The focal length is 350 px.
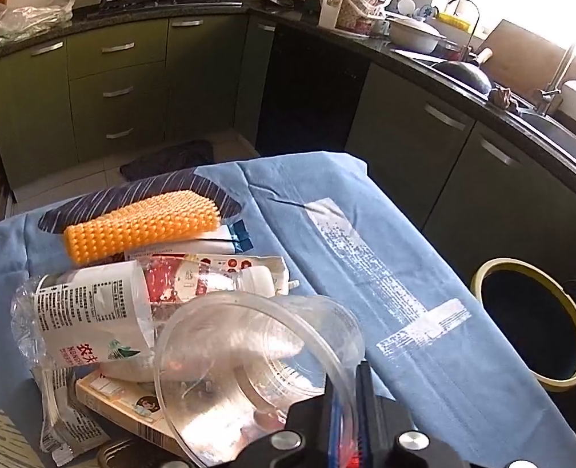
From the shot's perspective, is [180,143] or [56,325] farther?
[180,143]

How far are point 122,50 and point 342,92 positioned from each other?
3.326 feet

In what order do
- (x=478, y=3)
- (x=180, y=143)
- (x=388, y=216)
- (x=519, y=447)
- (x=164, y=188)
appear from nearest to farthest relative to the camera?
1. (x=519, y=447)
2. (x=164, y=188)
3. (x=388, y=216)
4. (x=478, y=3)
5. (x=180, y=143)

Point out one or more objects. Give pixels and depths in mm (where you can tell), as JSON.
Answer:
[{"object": "flat box", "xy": [127, 409], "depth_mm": 176}, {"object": "sink", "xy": [567, 140], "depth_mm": 833}, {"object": "wrapper", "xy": [64, 426], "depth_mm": 170}, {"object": "orange knobbly roller", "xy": [144, 232], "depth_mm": 280}, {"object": "crushed plastic bottle", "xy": [93, 312], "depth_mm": 175}, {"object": "clear plastic cup", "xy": [247, 363]}]

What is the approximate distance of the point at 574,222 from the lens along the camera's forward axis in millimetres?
568

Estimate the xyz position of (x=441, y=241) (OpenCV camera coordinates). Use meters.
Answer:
(0.428, 0.013, 0.924)

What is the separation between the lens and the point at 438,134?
2.757 ft

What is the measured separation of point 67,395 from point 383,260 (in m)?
0.318

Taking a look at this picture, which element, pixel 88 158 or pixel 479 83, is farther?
pixel 88 158

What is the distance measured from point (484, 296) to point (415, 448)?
51.3 centimetres

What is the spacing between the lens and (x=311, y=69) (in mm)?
1213

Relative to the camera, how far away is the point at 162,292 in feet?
0.824

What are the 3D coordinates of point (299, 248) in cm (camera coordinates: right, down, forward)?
(1.2, 1.4, 35.7)

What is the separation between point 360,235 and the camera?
0.384 m

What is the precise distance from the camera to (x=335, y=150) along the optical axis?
4.040 ft

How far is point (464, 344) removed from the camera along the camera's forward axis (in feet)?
0.963

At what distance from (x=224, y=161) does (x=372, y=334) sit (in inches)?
64.19

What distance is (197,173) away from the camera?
0.395 metres
